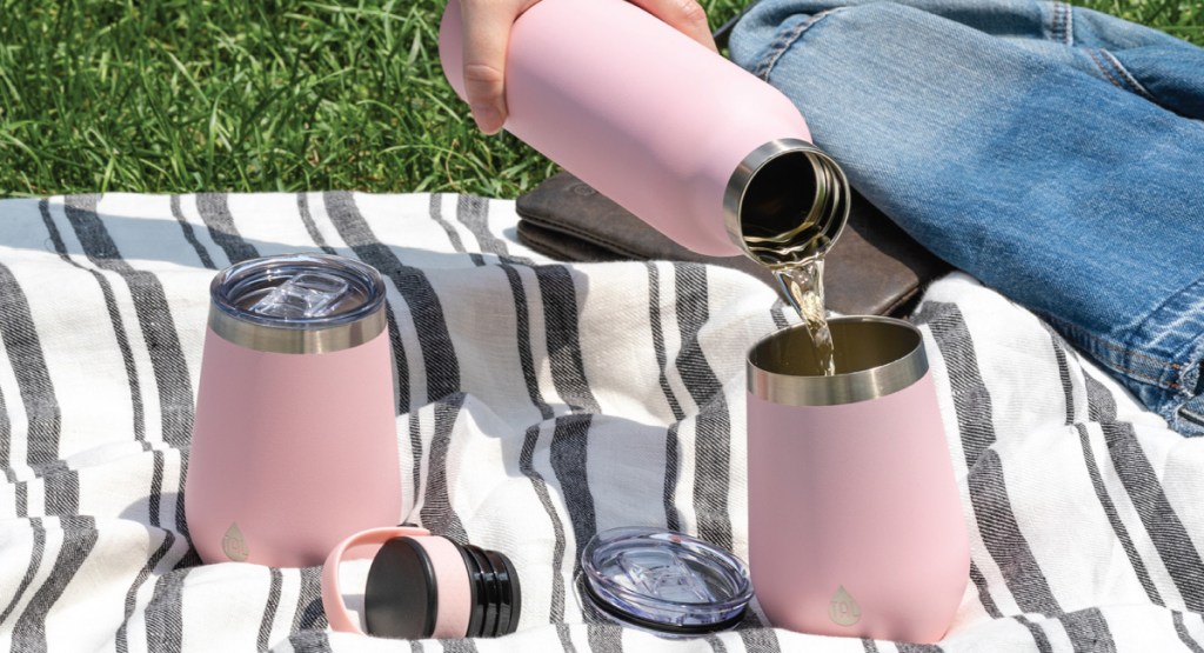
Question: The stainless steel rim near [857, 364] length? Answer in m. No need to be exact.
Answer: 0.07

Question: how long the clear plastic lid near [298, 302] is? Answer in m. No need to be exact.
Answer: 0.07

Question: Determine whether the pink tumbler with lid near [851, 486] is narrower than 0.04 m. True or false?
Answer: False.

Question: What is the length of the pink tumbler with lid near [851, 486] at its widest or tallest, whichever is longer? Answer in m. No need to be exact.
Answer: 0.12

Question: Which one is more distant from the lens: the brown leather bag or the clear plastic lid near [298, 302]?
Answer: brown leather bag

